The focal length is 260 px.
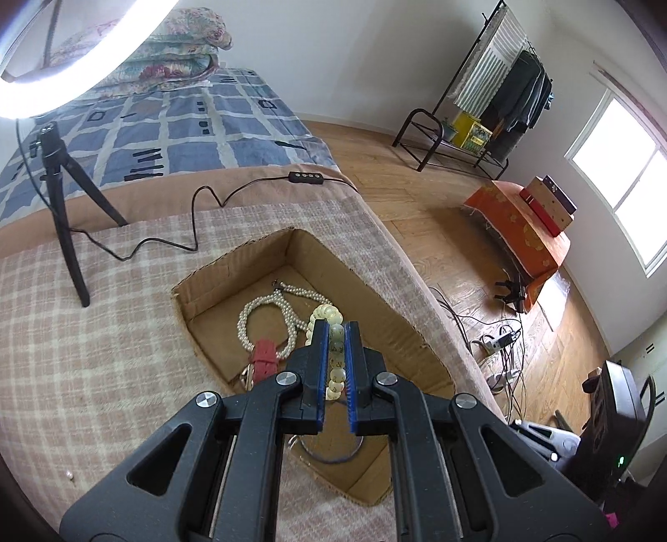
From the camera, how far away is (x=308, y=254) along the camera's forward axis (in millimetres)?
305

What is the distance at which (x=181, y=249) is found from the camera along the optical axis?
0.943 ft

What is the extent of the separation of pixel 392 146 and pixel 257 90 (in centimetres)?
122.4

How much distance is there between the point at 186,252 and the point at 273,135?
1.453ft

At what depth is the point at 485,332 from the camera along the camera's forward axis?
0.891 meters

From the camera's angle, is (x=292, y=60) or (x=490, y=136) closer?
(x=292, y=60)

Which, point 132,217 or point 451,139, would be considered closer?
point 132,217

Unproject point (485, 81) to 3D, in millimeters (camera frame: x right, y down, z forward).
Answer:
(1084, -1305, 1267)

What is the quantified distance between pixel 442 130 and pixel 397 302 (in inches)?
60.05

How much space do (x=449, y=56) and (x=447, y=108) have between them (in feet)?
1.545

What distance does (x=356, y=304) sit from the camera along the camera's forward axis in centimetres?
29.2

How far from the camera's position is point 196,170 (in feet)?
1.339

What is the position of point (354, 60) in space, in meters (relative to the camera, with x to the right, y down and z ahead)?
(0.129, -1.284, 1.255)

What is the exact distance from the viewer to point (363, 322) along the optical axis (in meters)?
0.294

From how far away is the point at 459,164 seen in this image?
87.32 inches

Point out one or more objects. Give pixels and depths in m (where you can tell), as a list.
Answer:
- cream bead bracelet [329,316]
- cardboard box [375,308]: 0.279 m

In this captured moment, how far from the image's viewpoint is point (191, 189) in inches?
13.95

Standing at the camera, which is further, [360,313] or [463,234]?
[463,234]
